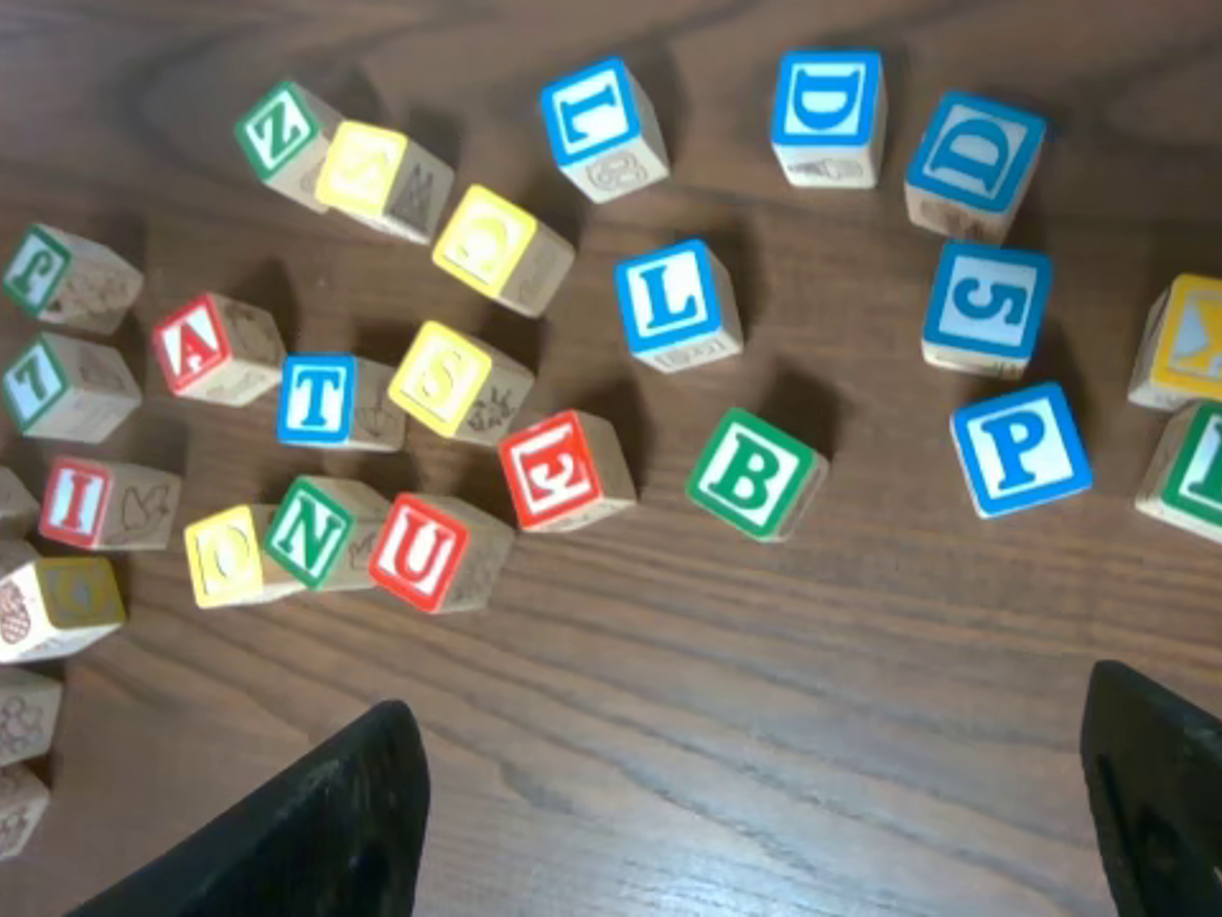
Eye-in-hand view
In reality, the yellow cube at pixel <462, 385> is 1.5 inches wide.
The z-distance from the camera to the yellow-faced cube at pixel <1213, 355> is 8.3 inches.
The z-distance from the camera to the yellow cube at pixel <462, 385> is 10.6 inches.
The estimated distance from the yellow-faced cube at pixel <1213, 355> to the yellow cube at pixel <462, 385> is 8.6 inches.
